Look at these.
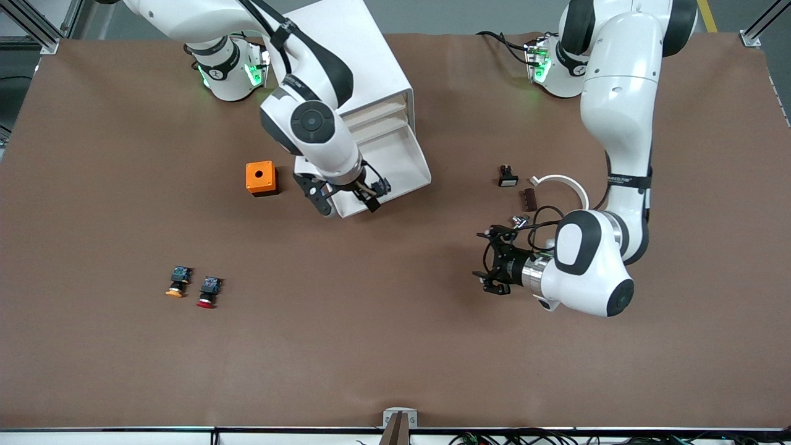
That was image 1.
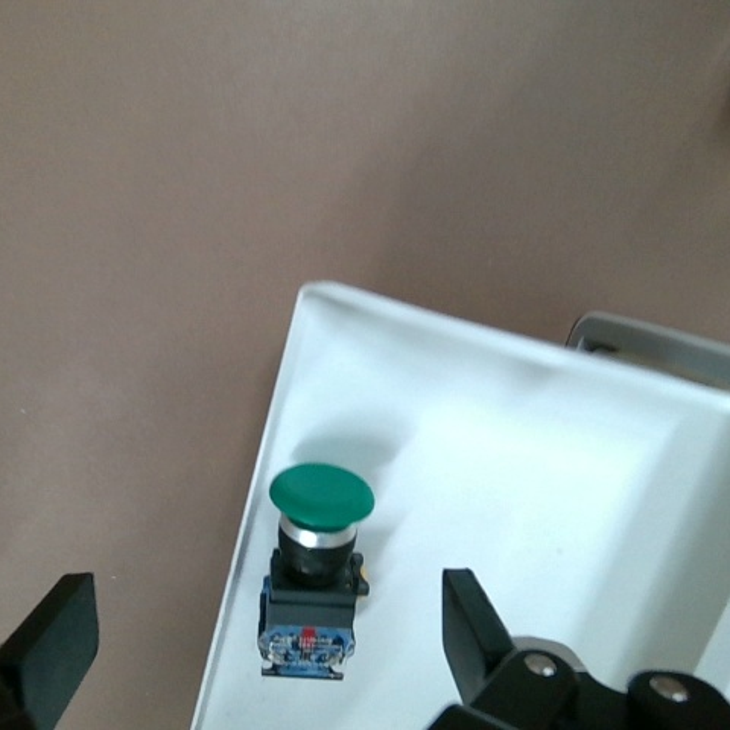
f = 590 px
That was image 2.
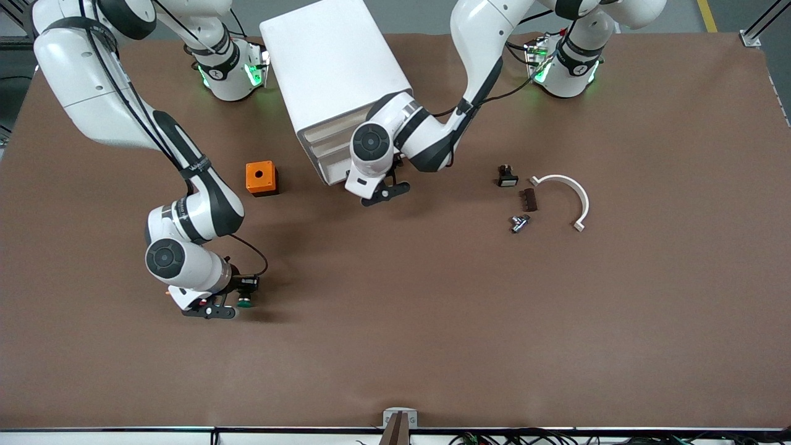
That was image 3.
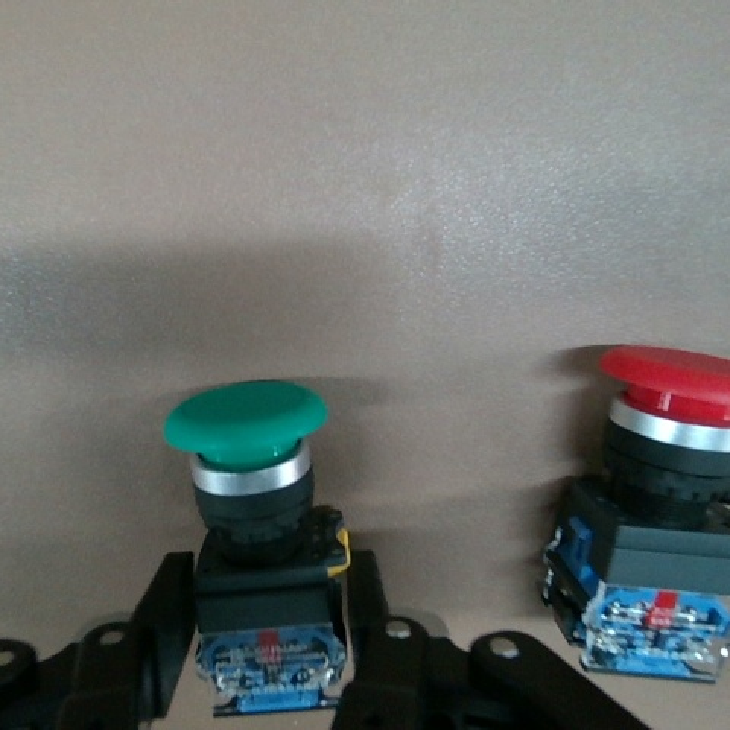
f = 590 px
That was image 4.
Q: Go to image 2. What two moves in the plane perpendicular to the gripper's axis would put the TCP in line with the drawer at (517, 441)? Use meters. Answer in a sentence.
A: To point right at the drawer at (517, 441), I need to shift 0.095m right and 0.022m up.
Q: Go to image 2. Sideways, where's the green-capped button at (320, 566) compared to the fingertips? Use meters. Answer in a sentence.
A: In the left-right direction, the green-capped button at (320, 566) is displaced from the claw by 0.015m right.
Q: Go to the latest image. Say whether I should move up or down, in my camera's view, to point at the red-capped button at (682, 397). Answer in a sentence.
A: To line up on the red-capped button at (682, 397), the camera view shows the gripper should go up.
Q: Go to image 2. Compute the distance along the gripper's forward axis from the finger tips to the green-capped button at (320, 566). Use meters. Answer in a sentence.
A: The fingertips would draw even with the green-capped button at (320, 566) after a forward move of 0.035m.
